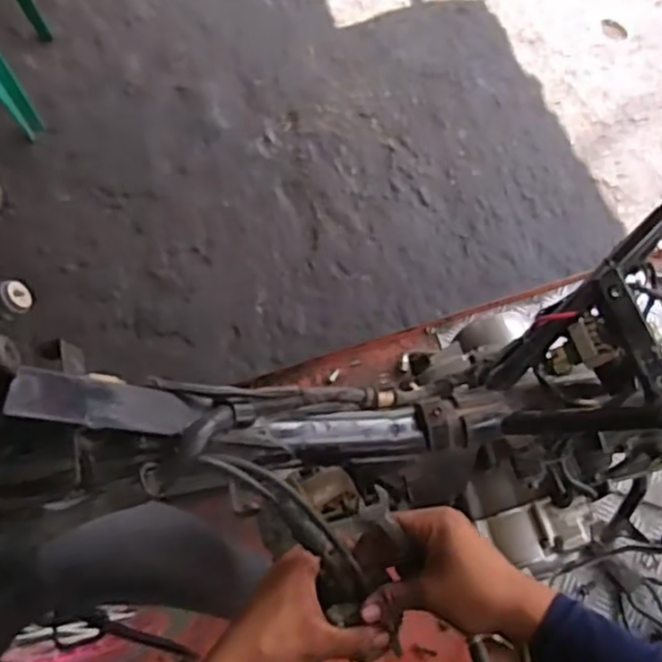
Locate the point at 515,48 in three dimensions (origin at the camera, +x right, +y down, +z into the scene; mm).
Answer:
(576, -877, 2106)

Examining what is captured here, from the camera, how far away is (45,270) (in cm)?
191.5

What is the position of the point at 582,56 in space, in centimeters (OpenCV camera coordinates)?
(77.6, -84.5, 205.7)

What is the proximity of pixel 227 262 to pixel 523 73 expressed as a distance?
104.9 centimetres

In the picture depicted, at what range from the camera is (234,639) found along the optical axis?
20.17 inches

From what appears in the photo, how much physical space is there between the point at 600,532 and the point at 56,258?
1515 millimetres

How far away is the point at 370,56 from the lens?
2.189m

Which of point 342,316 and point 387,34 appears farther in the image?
point 387,34

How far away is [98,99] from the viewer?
2.165 meters

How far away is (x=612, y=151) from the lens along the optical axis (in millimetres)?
1881

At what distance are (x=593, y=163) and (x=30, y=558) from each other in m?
1.717

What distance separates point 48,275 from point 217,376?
53.8 centimetres

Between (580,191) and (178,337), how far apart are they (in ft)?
3.661

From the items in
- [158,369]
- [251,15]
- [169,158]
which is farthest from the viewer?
[251,15]

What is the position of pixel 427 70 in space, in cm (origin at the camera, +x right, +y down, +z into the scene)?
(30.0, -79.4, 210.6)

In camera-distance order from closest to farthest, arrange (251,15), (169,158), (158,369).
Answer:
1. (158,369)
2. (169,158)
3. (251,15)

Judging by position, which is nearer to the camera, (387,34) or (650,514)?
(650,514)

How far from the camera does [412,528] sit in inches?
20.61

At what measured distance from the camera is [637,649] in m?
0.452

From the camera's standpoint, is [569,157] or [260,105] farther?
[260,105]

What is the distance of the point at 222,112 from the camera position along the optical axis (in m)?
2.106

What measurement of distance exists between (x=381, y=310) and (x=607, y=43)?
3.809ft

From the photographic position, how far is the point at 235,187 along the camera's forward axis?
199.0cm
